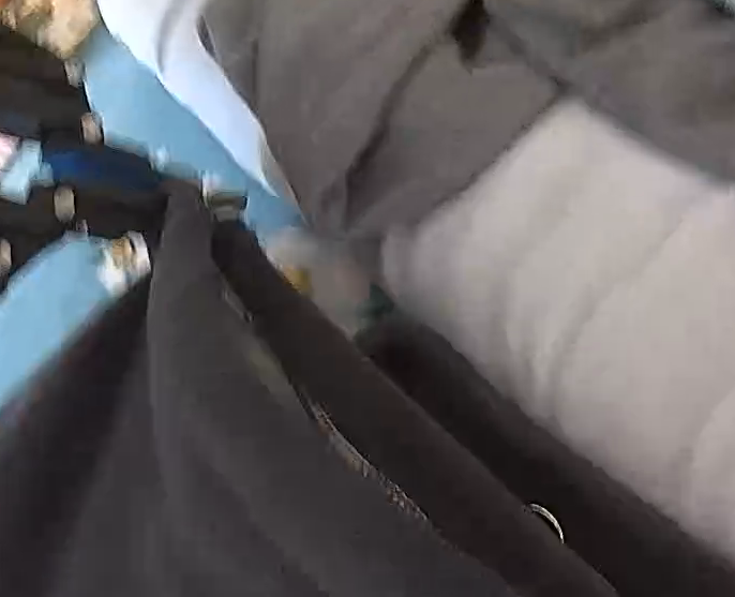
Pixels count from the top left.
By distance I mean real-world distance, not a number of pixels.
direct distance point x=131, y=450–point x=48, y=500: 0.039 metres
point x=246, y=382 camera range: 0.160 metres
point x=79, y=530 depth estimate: 0.203 metres
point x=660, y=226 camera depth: 0.160 metres
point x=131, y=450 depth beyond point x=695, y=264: 0.052 metres
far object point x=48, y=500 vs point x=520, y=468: point x=48, y=500
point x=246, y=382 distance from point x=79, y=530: 0.099 metres
